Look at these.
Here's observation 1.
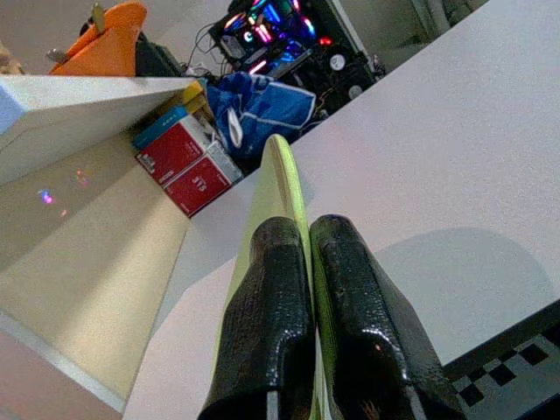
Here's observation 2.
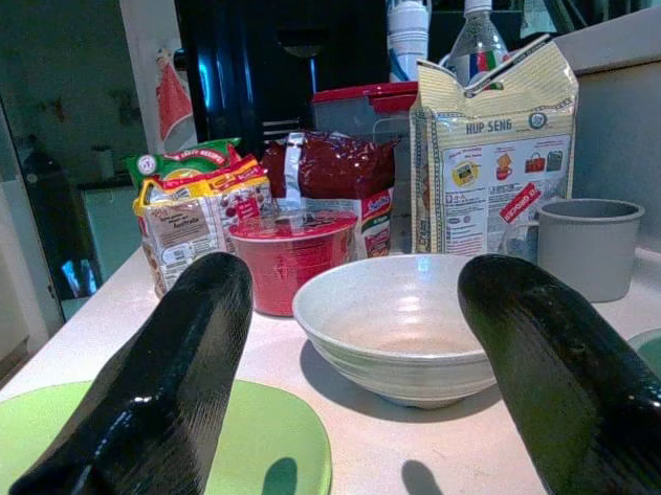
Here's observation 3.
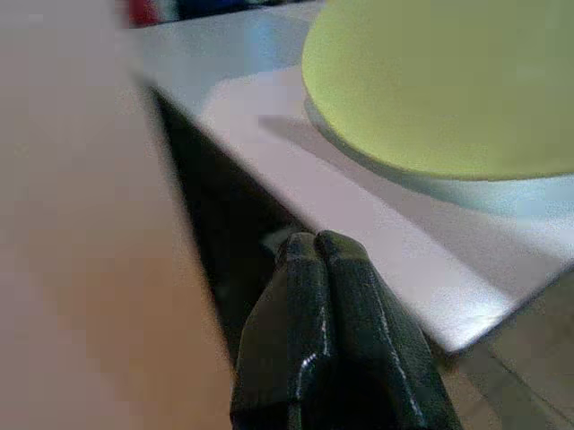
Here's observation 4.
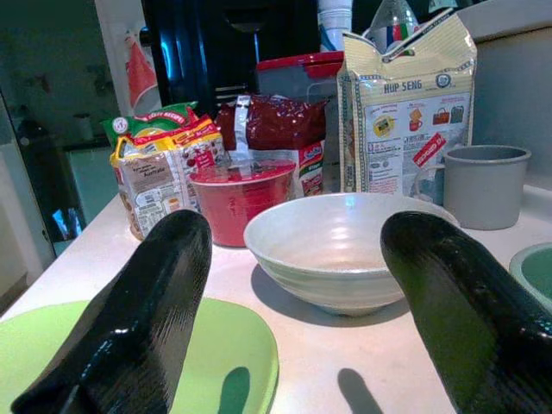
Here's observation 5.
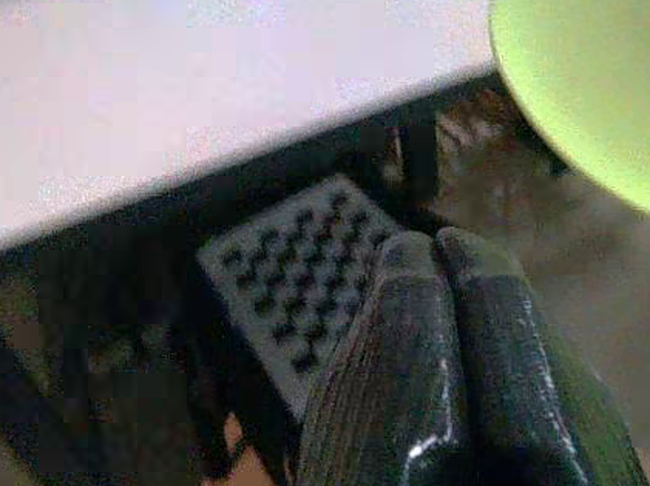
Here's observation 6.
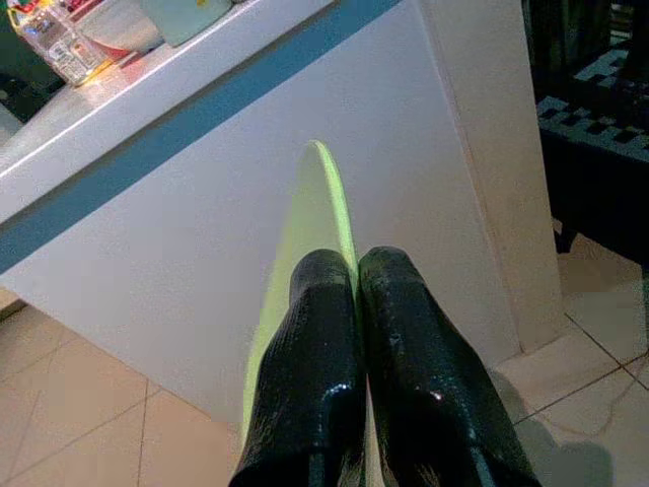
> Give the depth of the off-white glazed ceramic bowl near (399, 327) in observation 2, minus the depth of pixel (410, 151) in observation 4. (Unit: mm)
-102 mm
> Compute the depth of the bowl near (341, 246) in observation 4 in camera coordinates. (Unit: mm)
~316 mm
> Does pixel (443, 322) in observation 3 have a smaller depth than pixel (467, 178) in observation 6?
yes
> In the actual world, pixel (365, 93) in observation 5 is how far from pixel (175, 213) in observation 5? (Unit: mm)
~96 mm
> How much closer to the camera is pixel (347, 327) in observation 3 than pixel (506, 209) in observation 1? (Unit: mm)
186 mm
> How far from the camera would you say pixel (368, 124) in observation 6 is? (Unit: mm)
~452 mm
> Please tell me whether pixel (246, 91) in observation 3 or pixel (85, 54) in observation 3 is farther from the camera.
pixel (246, 91) in observation 3
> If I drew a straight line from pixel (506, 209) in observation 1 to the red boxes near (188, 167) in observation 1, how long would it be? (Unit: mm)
~789 mm
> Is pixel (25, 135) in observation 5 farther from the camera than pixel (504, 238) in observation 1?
yes
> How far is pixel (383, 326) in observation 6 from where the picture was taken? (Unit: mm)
~68 mm
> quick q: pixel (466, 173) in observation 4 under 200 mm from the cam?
no
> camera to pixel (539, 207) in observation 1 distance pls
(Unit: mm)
~231 mm
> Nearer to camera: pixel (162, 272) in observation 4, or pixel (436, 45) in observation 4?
pixel (162, 272) in observation 4
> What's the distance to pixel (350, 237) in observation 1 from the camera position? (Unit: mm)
~81 mm
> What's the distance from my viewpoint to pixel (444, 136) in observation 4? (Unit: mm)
~415 mm
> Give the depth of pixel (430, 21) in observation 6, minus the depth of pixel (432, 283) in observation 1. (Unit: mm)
163 mm
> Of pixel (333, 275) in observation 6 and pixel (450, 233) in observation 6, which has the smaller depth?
pixel (333, 275) in observation 6
